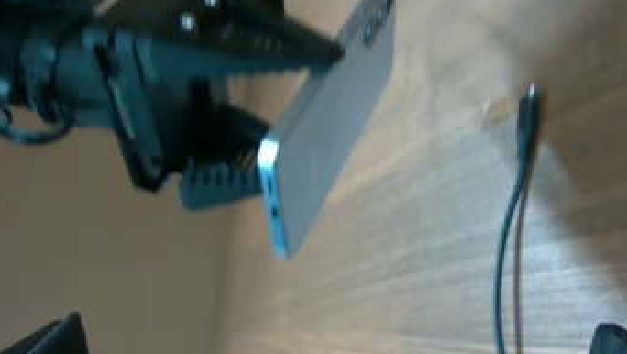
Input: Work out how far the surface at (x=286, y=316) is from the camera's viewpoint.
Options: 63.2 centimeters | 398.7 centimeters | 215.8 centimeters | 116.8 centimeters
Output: 63.2 centimeters
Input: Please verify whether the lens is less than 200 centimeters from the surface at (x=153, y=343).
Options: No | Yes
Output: Yes
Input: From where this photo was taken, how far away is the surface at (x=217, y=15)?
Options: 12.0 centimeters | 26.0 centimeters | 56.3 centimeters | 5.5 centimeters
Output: 26.0 centimeters
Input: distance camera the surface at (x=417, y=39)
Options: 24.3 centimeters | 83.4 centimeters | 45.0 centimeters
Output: 45.0 centimeters
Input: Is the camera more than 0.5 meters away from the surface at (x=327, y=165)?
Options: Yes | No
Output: No
